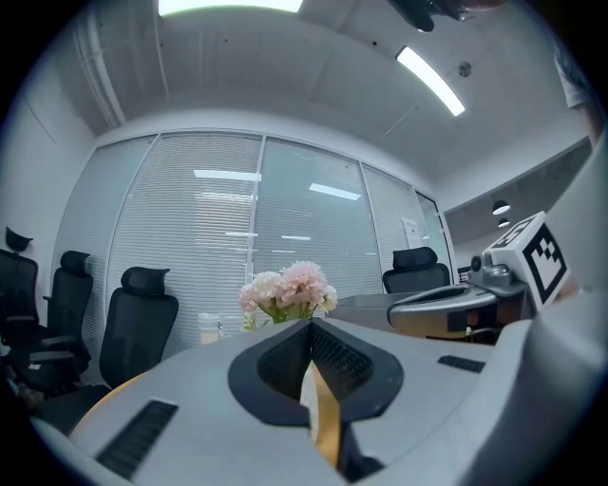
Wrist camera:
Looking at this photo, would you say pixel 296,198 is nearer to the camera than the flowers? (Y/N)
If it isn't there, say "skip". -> N
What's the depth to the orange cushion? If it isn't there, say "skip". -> skip
